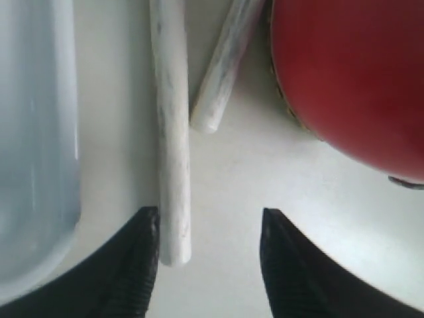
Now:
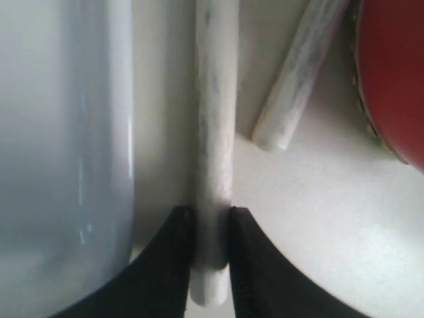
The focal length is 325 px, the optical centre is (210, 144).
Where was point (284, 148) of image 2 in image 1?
[215, 128]
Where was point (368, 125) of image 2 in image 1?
[287, 109]
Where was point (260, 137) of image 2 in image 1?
[195, 120]
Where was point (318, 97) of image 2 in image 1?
[243, 86]
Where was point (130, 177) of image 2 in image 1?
[78, 155]
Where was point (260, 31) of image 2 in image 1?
[189, 31]
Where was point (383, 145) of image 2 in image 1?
[302, 125]
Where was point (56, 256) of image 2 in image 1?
[14, 228]
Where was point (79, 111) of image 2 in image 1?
[30, 99]
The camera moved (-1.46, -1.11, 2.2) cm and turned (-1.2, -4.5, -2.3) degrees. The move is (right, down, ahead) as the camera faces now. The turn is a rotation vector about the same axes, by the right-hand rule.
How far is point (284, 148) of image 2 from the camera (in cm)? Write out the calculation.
In image 1: (215, 128)
Lens distortion: small
Without the rotation = (215, 128) rotated by (1.2, 4.5, 2.3) degrees = (241, 122)
Shift in x = 241 − 284 = -43 px
Pixels from centre = 241 − 210 = 31 px
Depth = (focal length × move right − pixels from centre × move ahead) / shift = (325 × (-1.46) − 31 × 2.2) / (-43) = (-474.5 − 68.2) / (-43) = -542.7 / (-43) = 12.6 cm
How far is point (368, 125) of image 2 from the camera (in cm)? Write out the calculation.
In image 1: (287, 109)
Lens distortion: small
Without the rotation = (287, 109) rotated by (1.2, 4.5, 2.3) degrees = (316, 105)
Shift in x = 316 − 368 = -52 px
Pixels from centre = 316 − 210 = 106 px
Depth = (focal length × move right − pixels from centre × move ahead) / shift = (325 × (-1.46) − 106 × 2.2) / (-52) = (-474.5 − 233.2) / (-52) = -707.7 / (-52) = 13.6 cm
